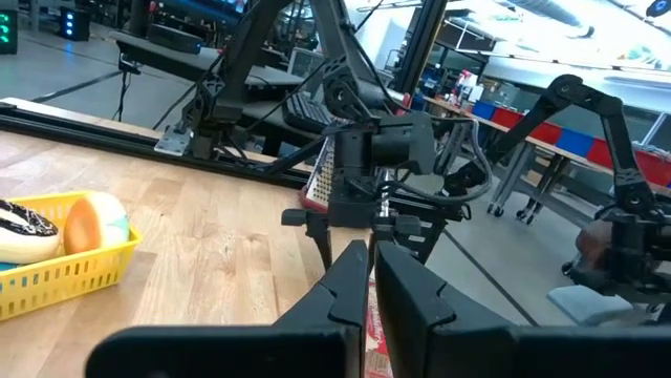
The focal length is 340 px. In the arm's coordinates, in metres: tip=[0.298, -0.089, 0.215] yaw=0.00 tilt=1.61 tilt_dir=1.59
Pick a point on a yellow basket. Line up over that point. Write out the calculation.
Yellow basket: at (40, 284)
Where the gripper would land: below the image
Gap right in the image ≈ -0.213 m
Gap up in the image ≈ 0.140 m
Image right, in the arm's axes = (cos(yaw), sin(yaw)) = (cos(0.00), sin(0.00)) = (1.000, 0.000)
Image up, in the arm's axes = (-sin(yaw), cos(yaw)) = (0.000, 1.000)
Move = gap right · image right + gap up · image up = -0.213 · (1.000, 0.000) + 0.140 · (0.000, 1.000) = (-0.213, 0.140) m
Target = tip + move = (0.298, -0.089) + (-0.213, 0.140) = (0.085, 0.051) m
Distance to move = √((-0.213)² + 0.140²) = 0.255 m
Lined up before moving (within 0.02 m)? 0.255 ≥ 0.02, so no
